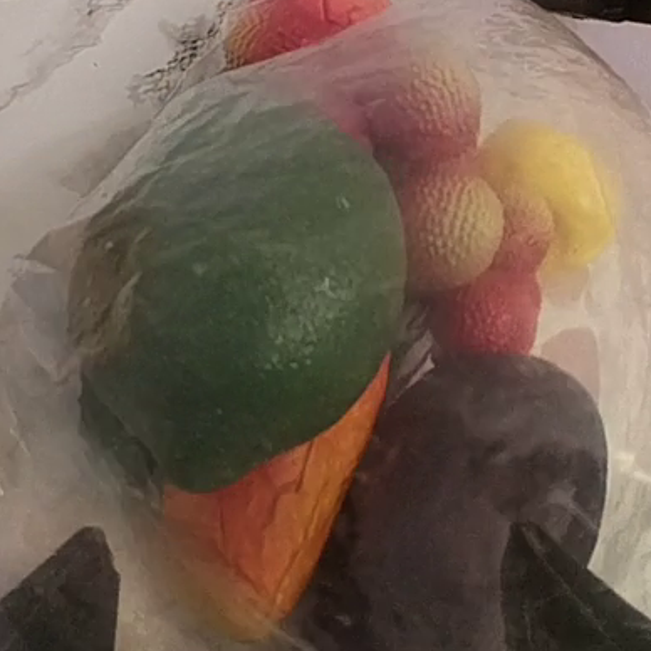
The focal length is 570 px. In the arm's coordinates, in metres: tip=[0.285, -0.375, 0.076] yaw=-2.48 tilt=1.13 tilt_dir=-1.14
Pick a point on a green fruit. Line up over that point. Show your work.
Green fruit: at (237, 287)
Where the gripper would land: (255, 572)
Error right in the picture: about -0.020 m
Error up in the picture: about 0.046 m
Picture right, in the arm's axes = (cos(yaw), sin(yaw)) = (cos(-2.48), sin(-2.48)) = (-0.789, -0.614)
Picture up, in the arm's axes = (-sin(yaw), cos(yaw)) = (0.614, -0.789)
Move = error right * picture right + error up * picture up = -0.020 * (-0.789, -0.614) + 0.046 * (0.614, -0.789) = (0.044, -0.024) m
New position = tip + move = (0.285, -0.375) + (0.044, -0.024) = (0.329, -0.399) m
Length of the move = sqrt(0.044^2 + (-0.024)^2) = 0.050 m
Lined up already (within 0.02 m)? 0.050 >= 0.02, so no
